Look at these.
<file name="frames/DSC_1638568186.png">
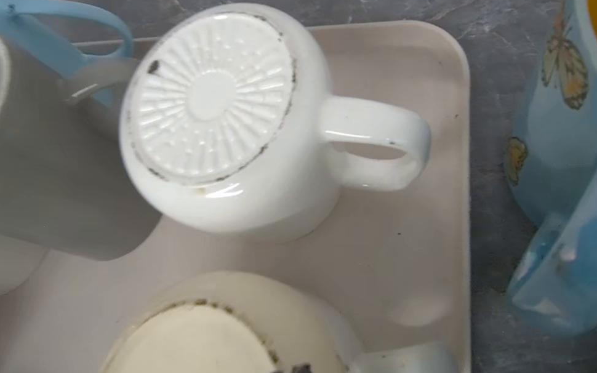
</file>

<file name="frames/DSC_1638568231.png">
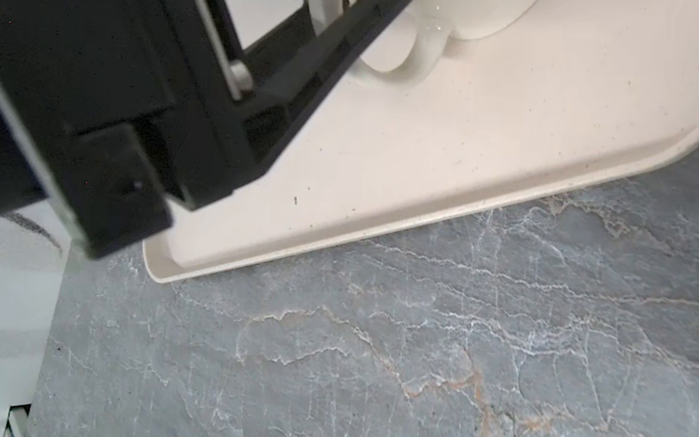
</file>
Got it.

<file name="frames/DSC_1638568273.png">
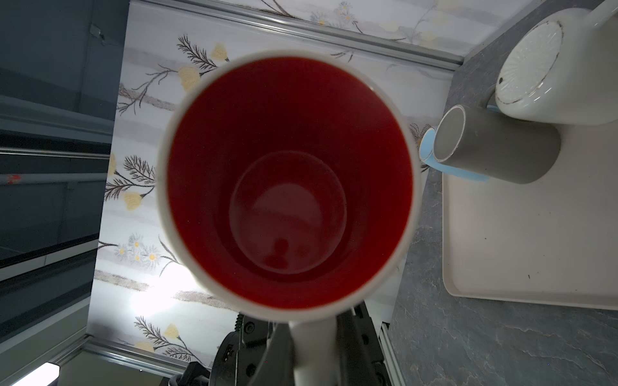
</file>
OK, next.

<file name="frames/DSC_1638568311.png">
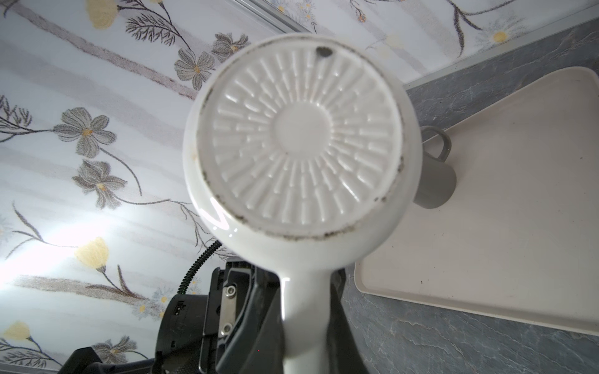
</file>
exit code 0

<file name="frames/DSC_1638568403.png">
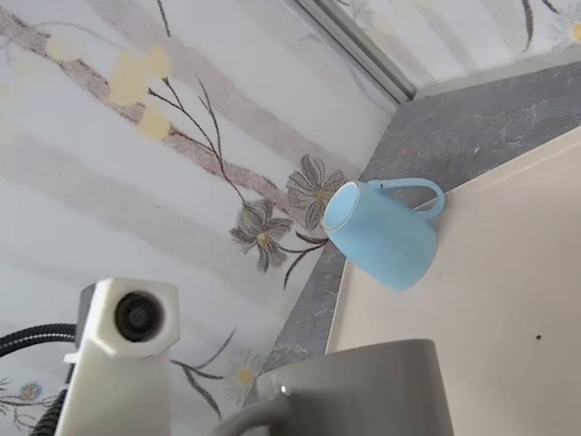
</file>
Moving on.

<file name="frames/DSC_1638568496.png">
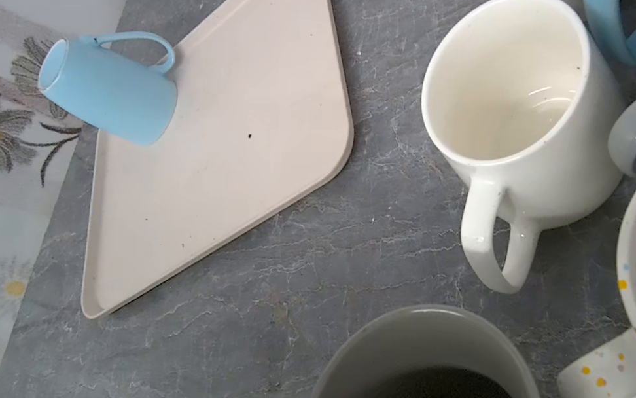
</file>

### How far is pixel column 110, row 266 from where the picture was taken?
567 mm

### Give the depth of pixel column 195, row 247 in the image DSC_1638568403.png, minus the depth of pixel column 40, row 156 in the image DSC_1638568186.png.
512 mm

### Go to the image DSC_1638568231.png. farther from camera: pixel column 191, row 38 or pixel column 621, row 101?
pixel column 621, row 101

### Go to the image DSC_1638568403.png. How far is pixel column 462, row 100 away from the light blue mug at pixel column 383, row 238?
242 mm

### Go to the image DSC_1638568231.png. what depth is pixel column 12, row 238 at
587 mm

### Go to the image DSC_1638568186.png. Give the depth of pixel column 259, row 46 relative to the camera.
163 mm

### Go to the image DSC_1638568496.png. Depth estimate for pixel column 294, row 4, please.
472 mm

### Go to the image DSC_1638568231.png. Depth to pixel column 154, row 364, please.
397 mm

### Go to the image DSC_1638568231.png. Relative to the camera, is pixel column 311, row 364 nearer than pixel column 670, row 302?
nope

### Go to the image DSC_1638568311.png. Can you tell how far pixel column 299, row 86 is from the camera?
82 mm

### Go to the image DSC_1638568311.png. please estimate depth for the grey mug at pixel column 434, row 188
328 mm

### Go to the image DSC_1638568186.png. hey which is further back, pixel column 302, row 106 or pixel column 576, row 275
pixel column 302, row 106

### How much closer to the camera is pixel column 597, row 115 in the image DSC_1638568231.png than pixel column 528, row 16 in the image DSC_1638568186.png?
82 mm

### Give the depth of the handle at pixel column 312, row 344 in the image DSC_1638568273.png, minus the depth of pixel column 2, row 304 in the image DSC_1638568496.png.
-671 mm

